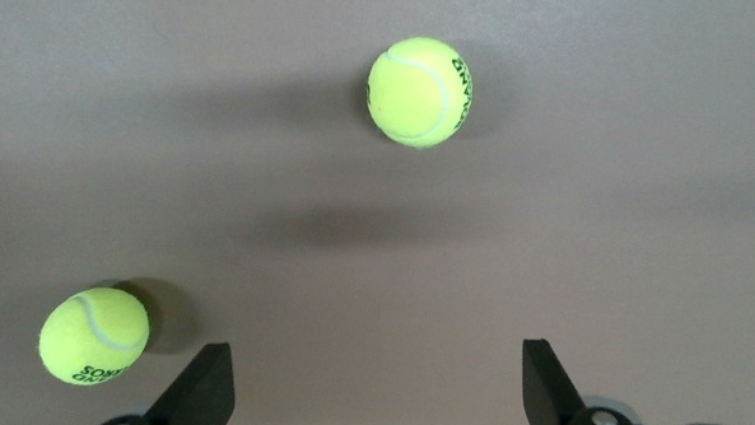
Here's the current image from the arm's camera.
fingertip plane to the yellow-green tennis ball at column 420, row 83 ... 5.3 inches
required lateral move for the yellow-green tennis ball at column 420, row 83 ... Right
